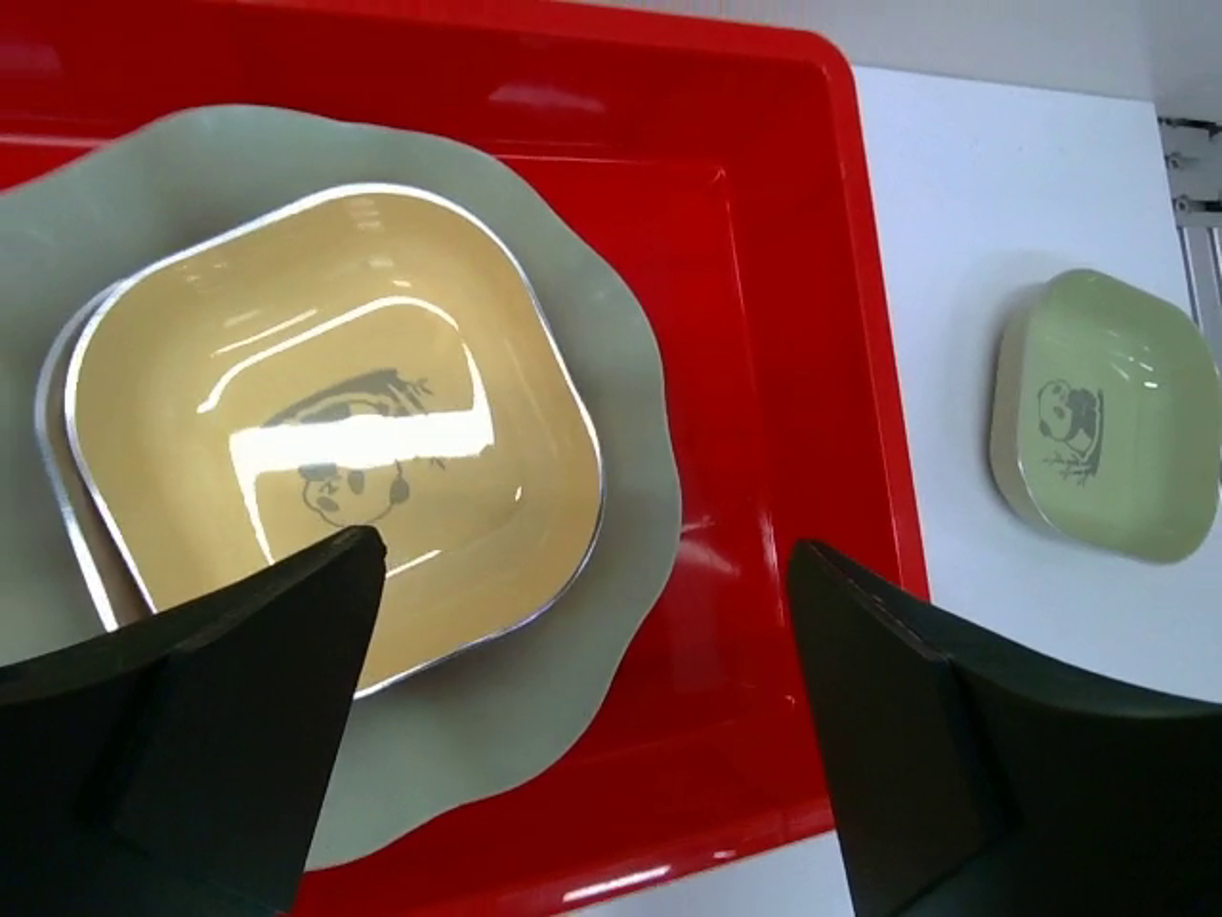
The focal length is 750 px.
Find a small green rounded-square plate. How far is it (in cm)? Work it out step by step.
Location: (1104, 444)
Opposite edges: (1096, 545), (1123, 283)
Span in pixels = √((1123 − 1096)² + (545 − 283)²) = 263 px
True span ≈ 13.9 cm
Distance from the camera = focal length × true span ÷ span in pixels = 750 × 13.9 ÷ 263 = 39.6 cm
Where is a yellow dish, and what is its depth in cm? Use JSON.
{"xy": [337, 363], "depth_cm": 25.9}
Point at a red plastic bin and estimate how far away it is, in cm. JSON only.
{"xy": [694, 144], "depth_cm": 32.6}
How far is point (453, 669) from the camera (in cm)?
24.9
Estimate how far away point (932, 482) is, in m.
0.378
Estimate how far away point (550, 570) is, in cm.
25.2
